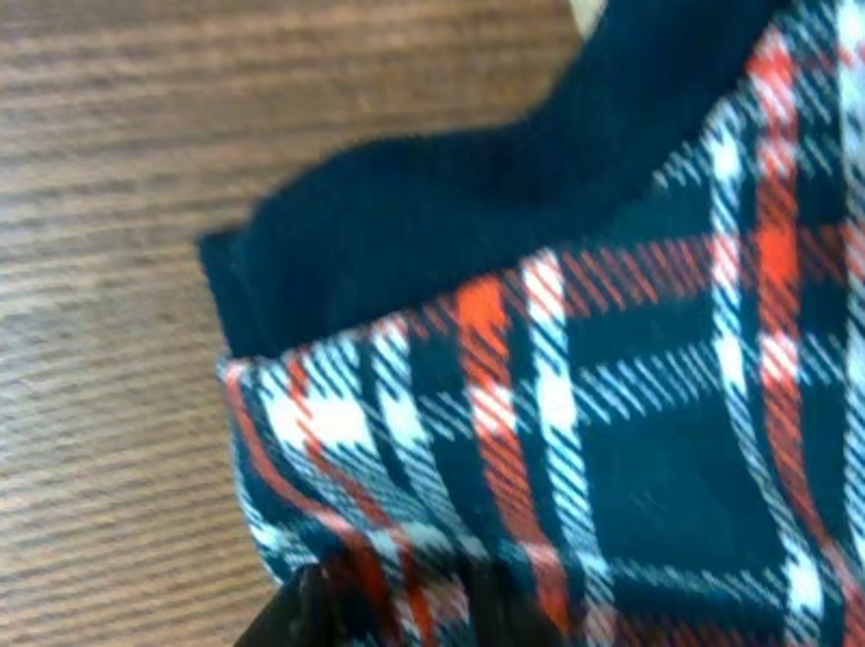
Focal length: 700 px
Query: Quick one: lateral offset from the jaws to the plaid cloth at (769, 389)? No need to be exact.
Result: 4 cm right, roughly.
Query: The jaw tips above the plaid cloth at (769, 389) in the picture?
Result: No.
